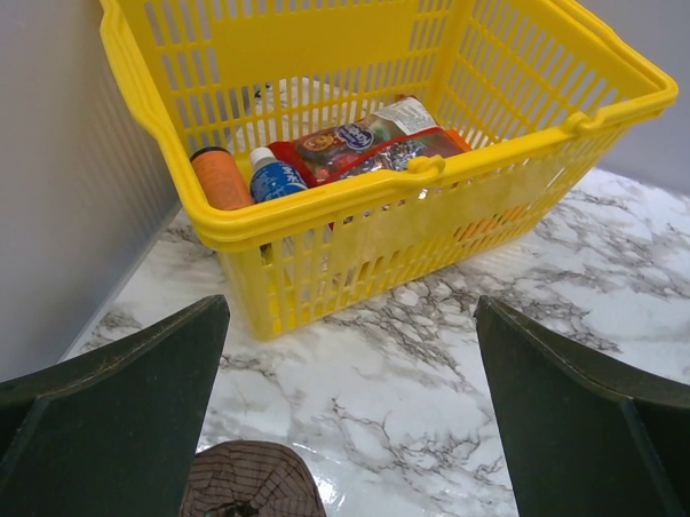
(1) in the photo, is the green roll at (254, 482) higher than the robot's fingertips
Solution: no
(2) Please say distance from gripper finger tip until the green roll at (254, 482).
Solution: 198mm
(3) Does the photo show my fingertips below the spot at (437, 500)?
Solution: no
